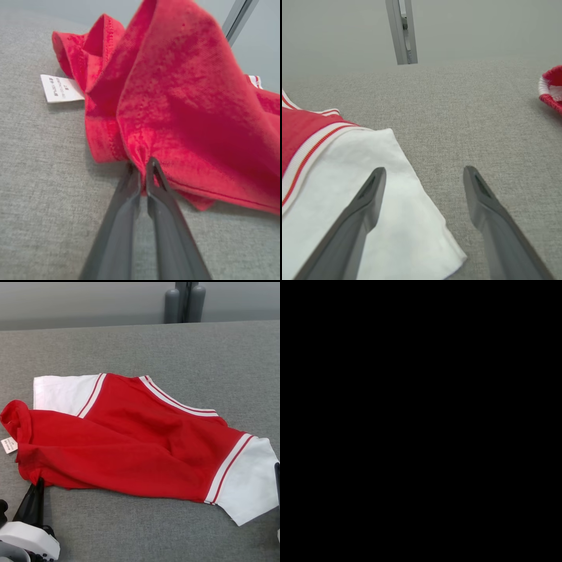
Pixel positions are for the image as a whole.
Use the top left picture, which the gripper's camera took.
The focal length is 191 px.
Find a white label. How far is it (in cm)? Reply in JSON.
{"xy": [59, 88], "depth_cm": 14.7}
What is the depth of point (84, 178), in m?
0.114
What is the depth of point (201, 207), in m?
0.120
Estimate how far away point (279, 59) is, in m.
0.641
